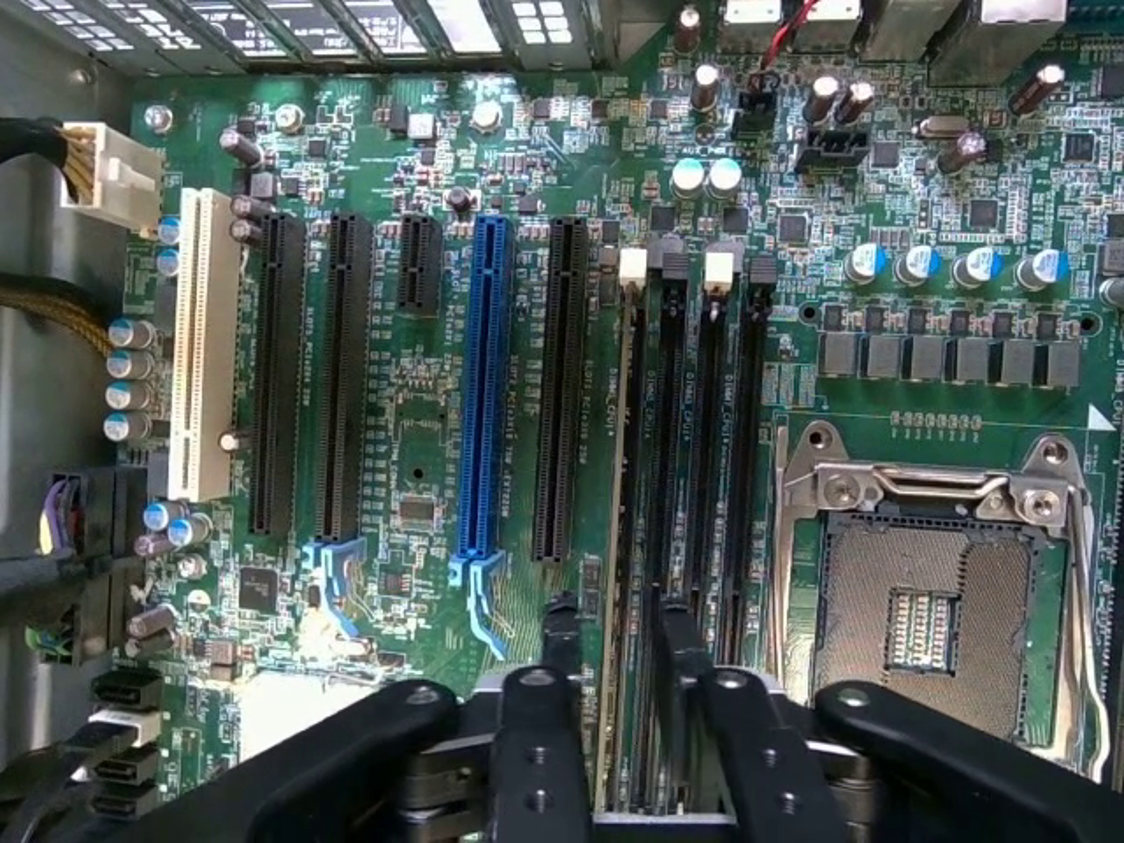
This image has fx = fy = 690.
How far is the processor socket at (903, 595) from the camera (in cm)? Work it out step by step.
True size ≈ 7.6 cm
Edge pixels: (769, 588), (1090, 607)
Apparent size = √((1090 - 769)² + (607 - 588)²) = 322 px
Depth = focal length × true size / apparent size = 690 × 7.6 / 322 = 16.3 cm
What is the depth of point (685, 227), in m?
0.183
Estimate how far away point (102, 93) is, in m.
0.203
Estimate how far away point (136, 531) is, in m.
0.203
